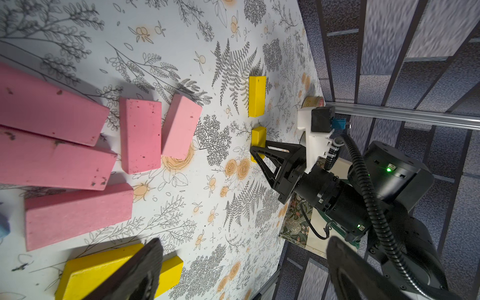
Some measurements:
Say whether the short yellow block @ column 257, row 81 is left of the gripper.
No
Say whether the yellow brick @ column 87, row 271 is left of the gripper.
Yes
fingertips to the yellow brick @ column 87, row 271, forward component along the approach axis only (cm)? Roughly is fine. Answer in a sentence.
The approach depth from the fingertips to the yellow brick @ column 87, row 271 is about 2 centimetres.
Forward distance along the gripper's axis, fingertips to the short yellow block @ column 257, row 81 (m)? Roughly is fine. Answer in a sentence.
Ignoring sideways offset, the short yellow block @ column 257, row 81 is ahead of the fingertips along the gripper's pointing direction by 0.22 metres.
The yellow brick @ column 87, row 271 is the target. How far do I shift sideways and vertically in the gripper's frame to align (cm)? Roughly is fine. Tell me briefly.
It's 13 centimetres to the left and 6 centimetres down.
